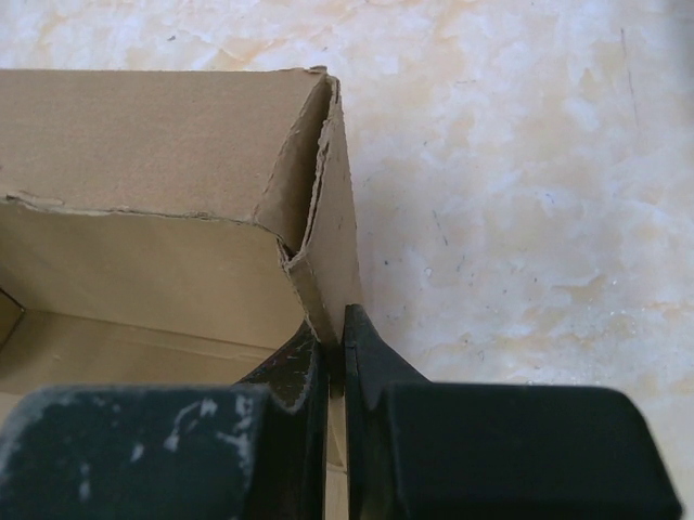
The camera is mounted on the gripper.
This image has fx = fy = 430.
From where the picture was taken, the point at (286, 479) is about 4 centimetres away.
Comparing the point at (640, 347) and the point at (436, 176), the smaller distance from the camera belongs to the point at (640, 347).
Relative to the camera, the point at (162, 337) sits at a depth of 26 centimetres.
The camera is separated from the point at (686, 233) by 23 centimetres.
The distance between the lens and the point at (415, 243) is 26 centimetres.
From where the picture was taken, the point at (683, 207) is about 23 centimetres away.
